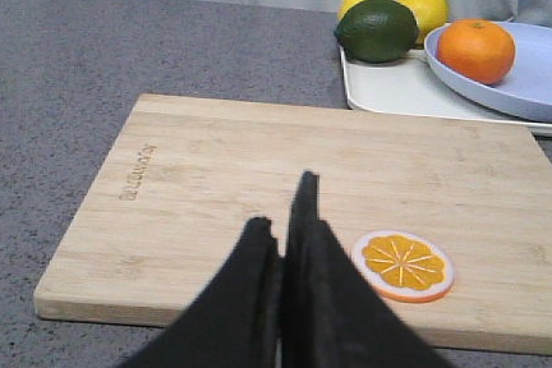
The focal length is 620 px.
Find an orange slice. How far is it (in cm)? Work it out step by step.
Pixel: (408, 270)
Opposite edges: (353, 250), (451, 283)
Span in the image = √((451 − 353)² + (283 − 250)²) = 103 px
Physical span ≈ 5.7 cm
Depth = focal length × physical span / span in the image = 620 × 5.7 / 103 = 34.3 cm
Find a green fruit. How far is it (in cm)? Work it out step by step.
Pixel: (378, 31)
Opposite edges: (335, 30), (418, 30)
Span in the image = 418 − 335 = 83 px
Physical span ≈ 8.7 cm
Depth = focal length × physical span / span in the image = 620 × 8.7 / 83 = 65.0 cm
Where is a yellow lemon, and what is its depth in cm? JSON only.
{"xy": [427, 1], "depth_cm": 70.7}
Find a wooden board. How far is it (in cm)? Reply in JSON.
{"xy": [194, 165], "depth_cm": 43.8}
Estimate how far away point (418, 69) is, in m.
0.67
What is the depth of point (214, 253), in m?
0.36
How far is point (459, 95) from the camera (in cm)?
62.0
